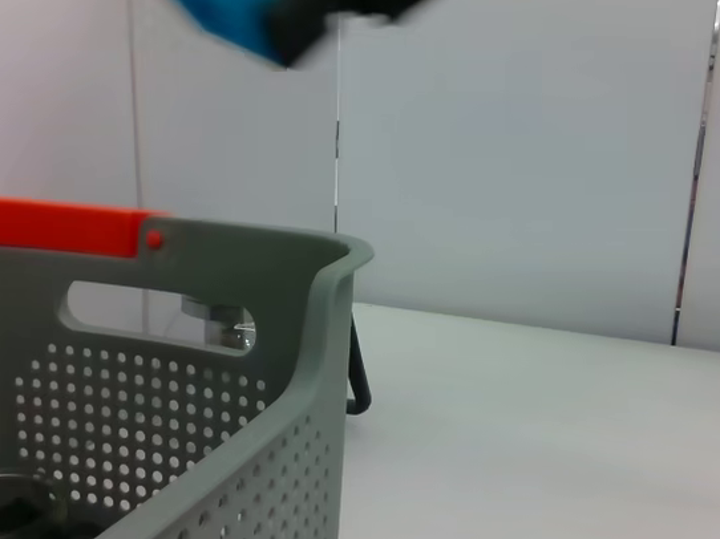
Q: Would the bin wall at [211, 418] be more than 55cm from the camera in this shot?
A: No
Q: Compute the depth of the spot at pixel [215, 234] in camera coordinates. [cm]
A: Roughly 37.1cm from the viewpoint.
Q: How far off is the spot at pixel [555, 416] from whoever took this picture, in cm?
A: 63.5cm from the camera.
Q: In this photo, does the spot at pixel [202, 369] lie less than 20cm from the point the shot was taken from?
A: No
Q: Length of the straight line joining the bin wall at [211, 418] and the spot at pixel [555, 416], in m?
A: Around 0.335m, point to point.
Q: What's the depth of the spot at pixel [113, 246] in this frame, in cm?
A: About 39.3cm from the camera.
